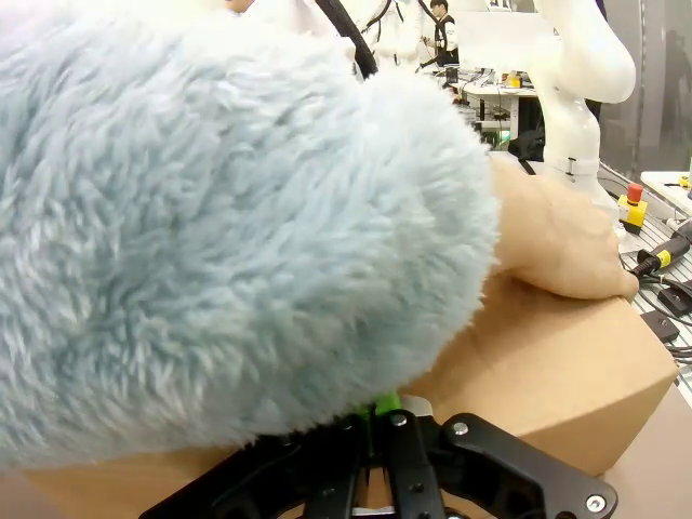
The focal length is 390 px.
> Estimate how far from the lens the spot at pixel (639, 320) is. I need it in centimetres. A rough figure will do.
17 centimetres
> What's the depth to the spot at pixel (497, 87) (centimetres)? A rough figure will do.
200 centimetres
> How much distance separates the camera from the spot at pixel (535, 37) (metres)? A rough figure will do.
1.72 metres
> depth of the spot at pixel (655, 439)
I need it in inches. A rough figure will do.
8 inches
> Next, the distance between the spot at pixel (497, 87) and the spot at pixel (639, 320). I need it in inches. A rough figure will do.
88 inches
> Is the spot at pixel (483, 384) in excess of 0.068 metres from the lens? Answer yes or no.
Yes
